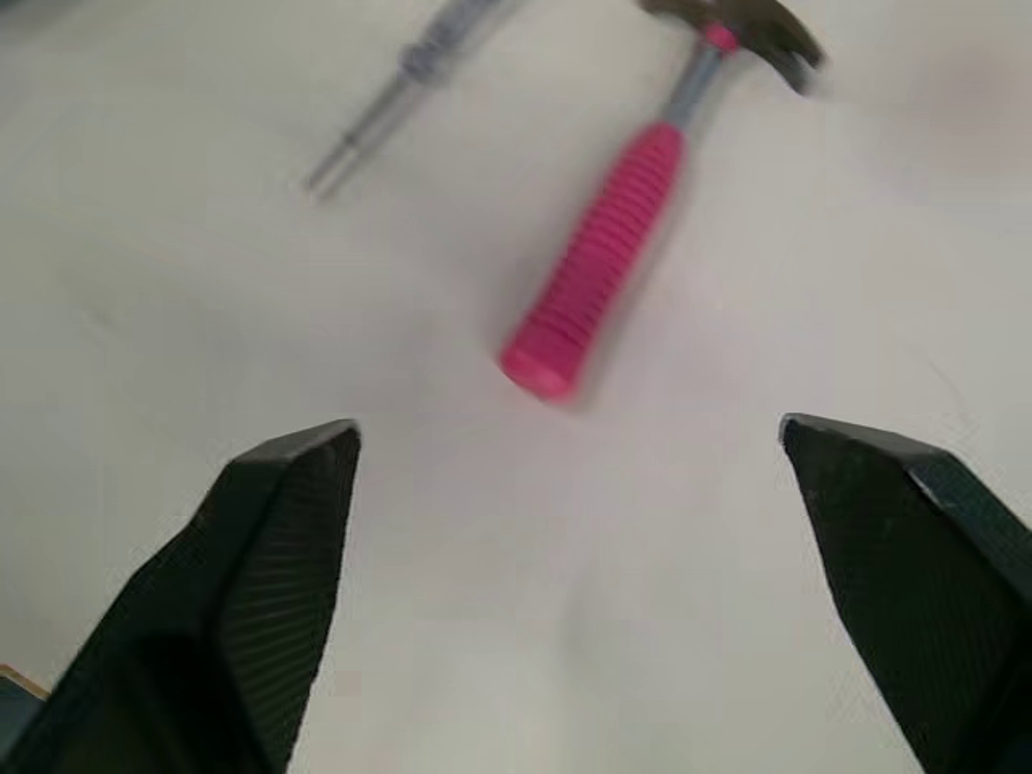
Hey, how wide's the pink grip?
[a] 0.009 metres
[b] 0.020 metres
[b] 0.020 metres
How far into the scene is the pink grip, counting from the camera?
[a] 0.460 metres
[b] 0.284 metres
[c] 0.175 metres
[c] 0.175 metres
